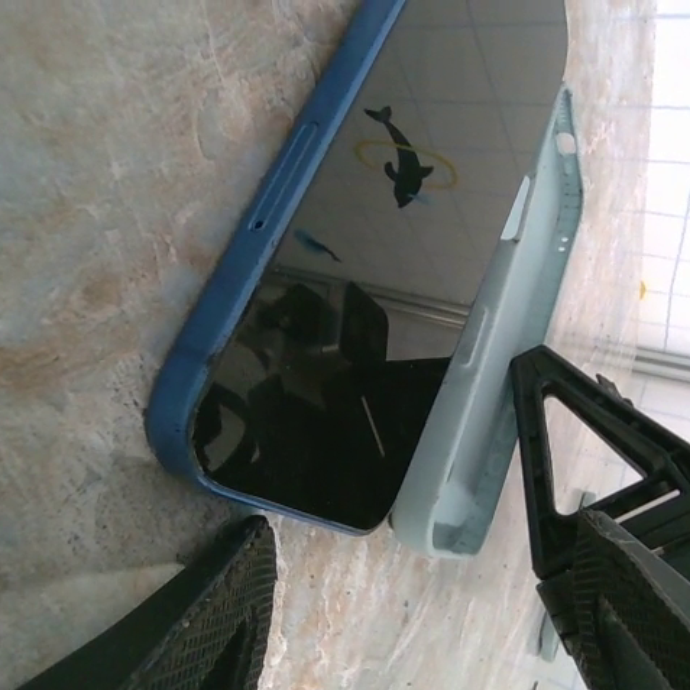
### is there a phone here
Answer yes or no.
Yes

